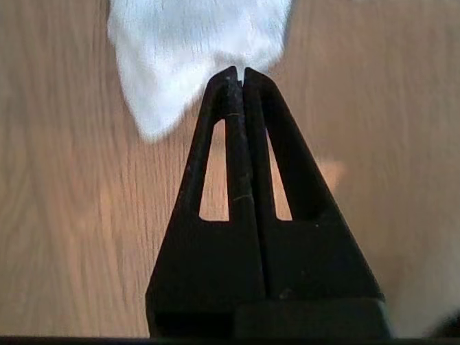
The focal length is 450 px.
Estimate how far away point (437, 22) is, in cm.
39.1
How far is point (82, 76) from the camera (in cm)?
39.1
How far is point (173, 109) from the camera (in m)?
0.362
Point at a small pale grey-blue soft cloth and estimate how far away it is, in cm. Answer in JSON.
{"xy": [187, 25], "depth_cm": 31.3}
